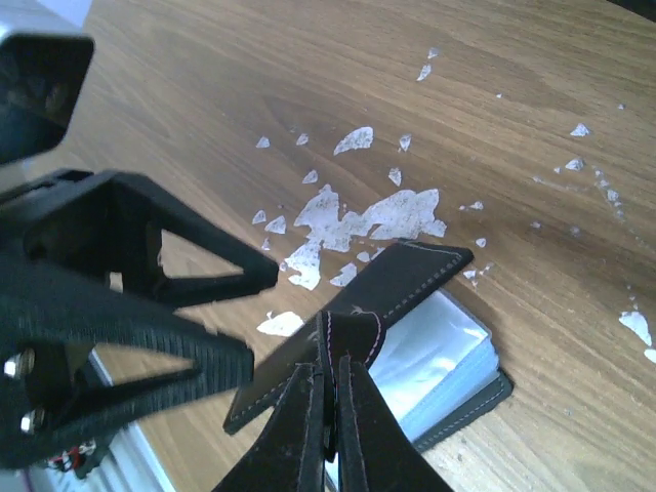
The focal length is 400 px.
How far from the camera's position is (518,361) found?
17.6cm

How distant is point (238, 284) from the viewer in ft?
0.591

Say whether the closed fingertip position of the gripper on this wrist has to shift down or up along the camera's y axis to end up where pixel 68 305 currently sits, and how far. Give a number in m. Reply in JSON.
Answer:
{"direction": "up", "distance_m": 0.017}

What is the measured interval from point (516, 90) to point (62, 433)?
22.5 centimetres

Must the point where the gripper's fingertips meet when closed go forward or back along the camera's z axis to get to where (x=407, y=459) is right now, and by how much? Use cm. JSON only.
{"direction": "back", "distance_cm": 4.0}

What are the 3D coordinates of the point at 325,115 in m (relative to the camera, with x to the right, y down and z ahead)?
(-0.003, -0.082, 0.250)

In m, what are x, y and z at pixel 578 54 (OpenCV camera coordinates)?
(0.111, -0.086, 0.177)

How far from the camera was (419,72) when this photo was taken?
218mm

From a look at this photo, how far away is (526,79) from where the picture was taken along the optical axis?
188 mm

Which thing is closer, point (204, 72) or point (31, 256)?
point (31, 256)

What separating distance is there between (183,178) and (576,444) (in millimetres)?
300

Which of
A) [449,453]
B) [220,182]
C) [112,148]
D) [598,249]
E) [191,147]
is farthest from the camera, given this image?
[112,148]

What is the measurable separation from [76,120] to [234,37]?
0.244m

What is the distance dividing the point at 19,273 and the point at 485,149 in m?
0.190

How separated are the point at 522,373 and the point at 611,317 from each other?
4.2cm

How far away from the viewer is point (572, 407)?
0.535ft

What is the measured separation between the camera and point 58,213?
5.35 inches

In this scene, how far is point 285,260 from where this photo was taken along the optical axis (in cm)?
25.4

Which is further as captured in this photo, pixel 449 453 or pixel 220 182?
pixel 220 182

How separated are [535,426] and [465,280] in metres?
0.069

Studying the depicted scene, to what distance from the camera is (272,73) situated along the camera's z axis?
280 mm

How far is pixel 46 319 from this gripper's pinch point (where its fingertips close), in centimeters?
7.6

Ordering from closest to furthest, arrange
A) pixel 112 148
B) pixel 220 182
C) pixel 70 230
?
pixel 70 230, pixel 220 182, pixel 112 148

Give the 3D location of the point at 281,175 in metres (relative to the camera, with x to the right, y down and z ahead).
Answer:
(-0.032, -0.047, 0.264)

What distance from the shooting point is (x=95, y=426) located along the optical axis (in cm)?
12.3

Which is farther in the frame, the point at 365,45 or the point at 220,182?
the point at 220,182

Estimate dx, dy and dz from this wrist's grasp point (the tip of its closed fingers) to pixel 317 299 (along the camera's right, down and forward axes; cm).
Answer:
(-0.8, -0.2, 14.1)
